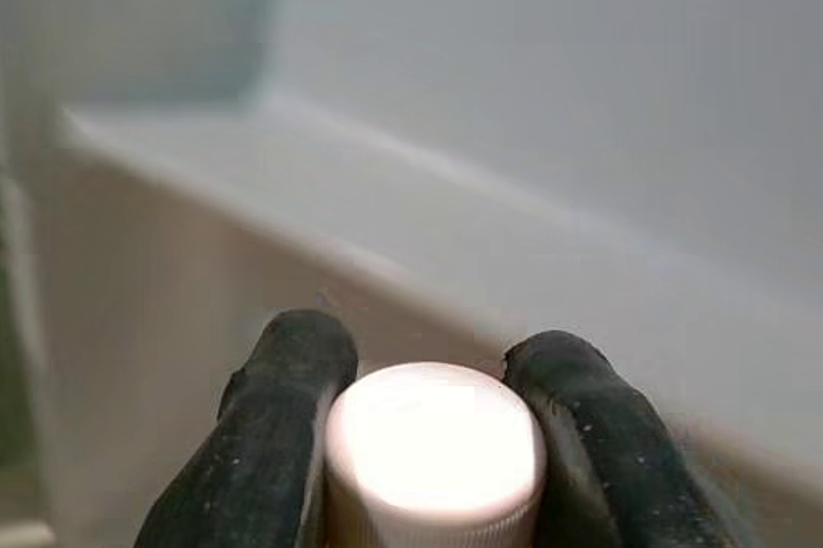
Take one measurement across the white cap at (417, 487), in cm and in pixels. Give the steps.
True size ~ 2.4 cm
Endpoints: (328, 487), (541, 487)
Apparent size = 541 - 328 = 213 px
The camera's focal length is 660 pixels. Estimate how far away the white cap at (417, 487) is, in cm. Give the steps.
Depth = focal length * true size / apparent size = 660 * 2.4 / 213 = 7.4 cm
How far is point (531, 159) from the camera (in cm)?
18.7
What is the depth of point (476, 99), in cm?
19.1
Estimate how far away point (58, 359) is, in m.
0.255
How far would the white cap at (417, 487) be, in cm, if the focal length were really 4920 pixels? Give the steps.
Depth = focal length * true size / apparent size = 4920 * 2.4 / 213 = 55.4 cm
